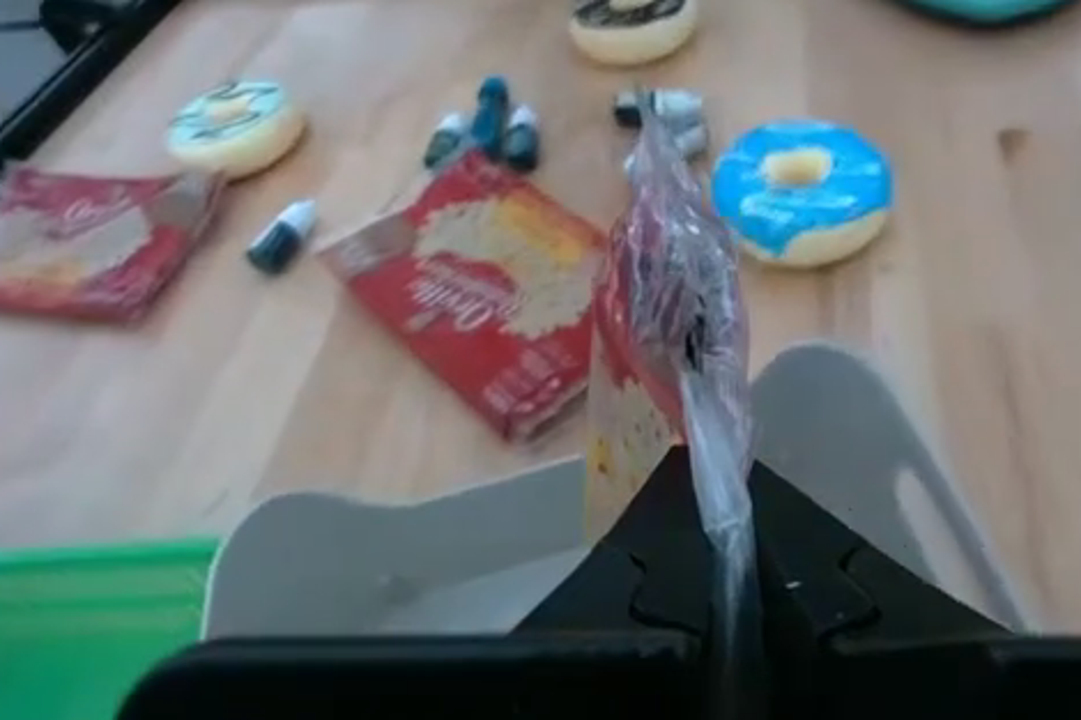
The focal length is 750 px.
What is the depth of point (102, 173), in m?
0.49
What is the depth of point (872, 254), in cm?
34.2
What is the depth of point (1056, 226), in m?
0.34
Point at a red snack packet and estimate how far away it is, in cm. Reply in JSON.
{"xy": [468, 267], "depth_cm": 36.0}
